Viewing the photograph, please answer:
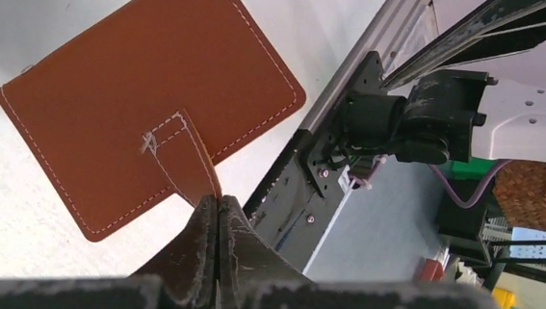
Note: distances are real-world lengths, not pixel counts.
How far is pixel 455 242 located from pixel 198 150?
0.79 metres

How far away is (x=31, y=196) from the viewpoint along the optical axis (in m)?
0.24

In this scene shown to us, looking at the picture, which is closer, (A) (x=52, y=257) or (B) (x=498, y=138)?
(A) (x=52, y=257)

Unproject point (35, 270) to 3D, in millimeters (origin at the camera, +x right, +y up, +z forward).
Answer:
(-150, -74, 244)

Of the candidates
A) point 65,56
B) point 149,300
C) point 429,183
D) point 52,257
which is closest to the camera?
point 149,300

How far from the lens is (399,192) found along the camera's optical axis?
674 millimetres

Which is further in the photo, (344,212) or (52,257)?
(344,212)

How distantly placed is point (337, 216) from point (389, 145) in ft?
0.40

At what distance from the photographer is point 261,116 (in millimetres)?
155

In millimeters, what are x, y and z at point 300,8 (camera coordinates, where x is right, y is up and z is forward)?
(28, 150, 430)

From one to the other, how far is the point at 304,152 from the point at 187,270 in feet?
1.24

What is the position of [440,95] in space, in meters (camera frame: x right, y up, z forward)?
(0.163, 0.058, 0.427)

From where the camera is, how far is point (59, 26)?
24.0cm

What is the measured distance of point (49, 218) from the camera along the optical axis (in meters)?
0.25

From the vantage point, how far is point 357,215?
0.57 metres

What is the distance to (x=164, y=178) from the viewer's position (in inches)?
6.07

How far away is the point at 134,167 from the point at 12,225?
0.13 m

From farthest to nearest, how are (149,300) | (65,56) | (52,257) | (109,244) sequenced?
(109,244)
(52,257)
(65,56)
(149,300)

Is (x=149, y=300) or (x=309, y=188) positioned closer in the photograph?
(x=149, y=300)

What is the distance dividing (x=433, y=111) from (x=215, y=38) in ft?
1.03

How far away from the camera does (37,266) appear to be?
245 mm

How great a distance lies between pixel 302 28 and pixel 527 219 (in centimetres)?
64.3

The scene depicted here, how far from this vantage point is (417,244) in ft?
2.51
